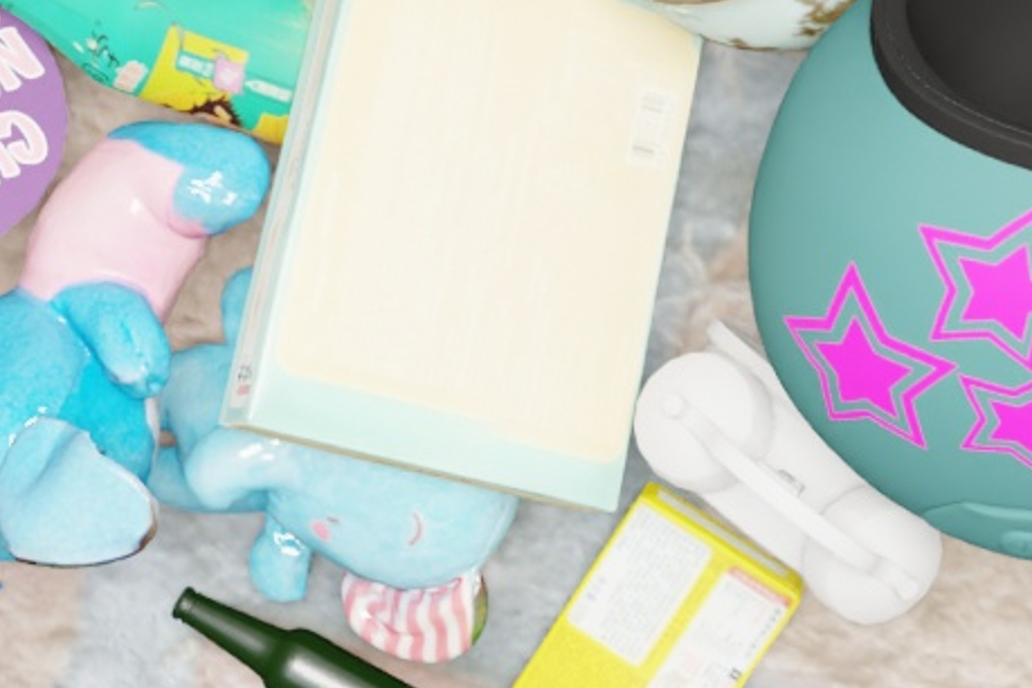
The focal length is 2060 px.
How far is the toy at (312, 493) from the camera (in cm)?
80.7
